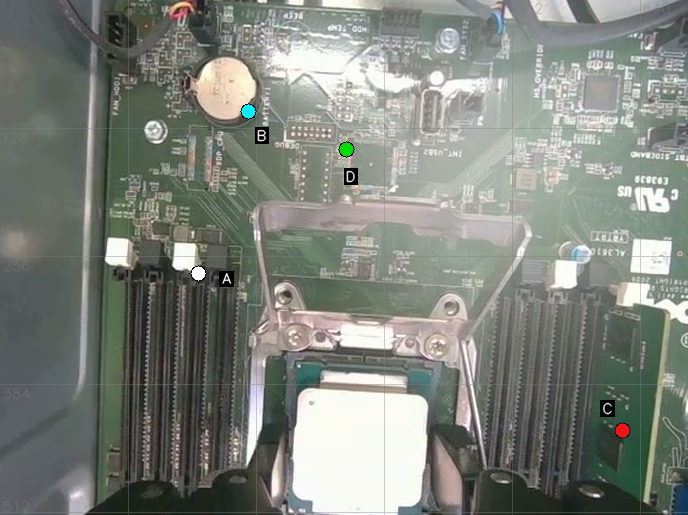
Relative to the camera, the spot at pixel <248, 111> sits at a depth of fifteen centimetres.
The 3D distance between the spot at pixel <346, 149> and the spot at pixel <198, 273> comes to six centimetres.
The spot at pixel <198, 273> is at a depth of fifteen centimetres.
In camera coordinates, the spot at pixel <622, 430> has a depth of fourteen centimetres.
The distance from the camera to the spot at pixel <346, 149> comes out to sixteen centimetres.
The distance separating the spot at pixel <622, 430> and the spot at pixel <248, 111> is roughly fifteen centimetres.
